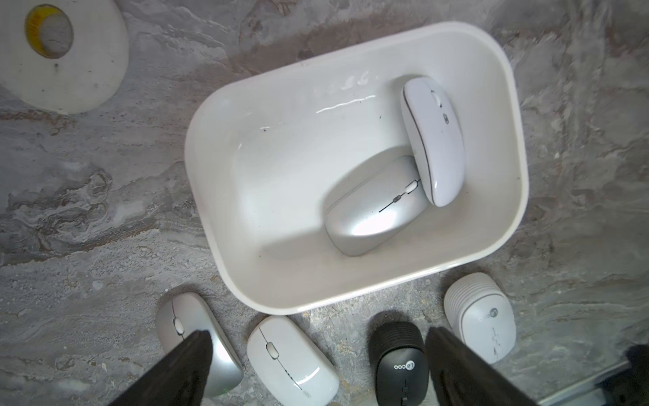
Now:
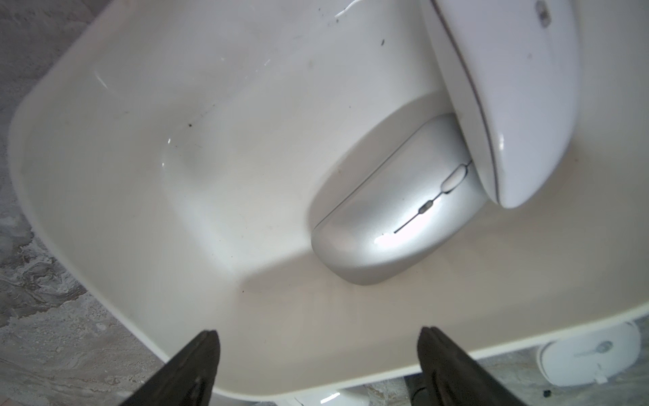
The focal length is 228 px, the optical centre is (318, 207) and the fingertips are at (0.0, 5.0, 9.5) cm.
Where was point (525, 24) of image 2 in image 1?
[440, 121]
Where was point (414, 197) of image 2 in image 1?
[391, 192]
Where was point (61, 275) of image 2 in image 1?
[90, 223]
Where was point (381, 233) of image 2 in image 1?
[371, 211]
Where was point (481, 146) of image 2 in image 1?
[425, 171]
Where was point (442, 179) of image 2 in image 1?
[405, 185]
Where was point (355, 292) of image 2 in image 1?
[347, 258]
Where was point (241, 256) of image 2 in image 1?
[266, 227]
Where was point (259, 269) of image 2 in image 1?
[277, 239]
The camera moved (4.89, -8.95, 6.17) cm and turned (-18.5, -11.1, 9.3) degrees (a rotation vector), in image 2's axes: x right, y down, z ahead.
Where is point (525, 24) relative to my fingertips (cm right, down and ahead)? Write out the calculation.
Same point in image 1: (440, 121)
Lens distortion: small
With the camera's turn undone = (440, 121) rotated by (18.5, 11.1, -9.3) degrees = (516, -36)
Parallax in y = -36 − 24 = -60 px
Pixels from centre = -36 − 207 = -243 px
Depth = (focal length × move down − pixels from centre × move ahead) / parallax = (228 × (-8.95) − (-243) × 6.17) / (-60) = (-2040.6 − (-1499.31)) / (-60) = -541.29 / (-60) = 9.0 cm
Right of the camera ≈ 8.2 cm
Down from the camera ≈ -6.8 cm
From the fingertips = (right, down, depth) − fingertips = (8.2, -6.8, 9.0) − (0.0, 5.0, 9.5) = (8.2, -11.8, -0.5) cm
Between the fingers? no
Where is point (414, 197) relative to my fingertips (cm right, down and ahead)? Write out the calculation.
Same point in image 1: (391, 192)
Lens distortion: small
With the camera's turn undone = (391, 192) rotated by (18.5, 11.1, -9.3) degrees = (443, 90)
Parallax in y = 90 − 197 = -107 px
Pixels from centre = 90 − 207 = -117 px
Depth = (focal length × move down − pixels from centre × move ahead) / parallax = (228 × (-8.95) − (-117) × 6.17) / (-107) = (-2040.6 − (-721.89)) / (-107) = -1318.71 / (-107) = 12.3 cm
Right of the camera = (x − centre x) × depth / focal length = (414 − 318) × 12.3 / 228 = 5.2 cm
Down from the camera = (y − centre y) × depth / focal length = (197 − 207) × 12.3 / 228 = -0.5 cm
From the fingertips = (right, down, depth) − fingertips = (5.2, -0.5, 12.3) − (0.0, 5.0, 9.5) = (5.2, -5.5, 2.8) cm
Between the fingers? no
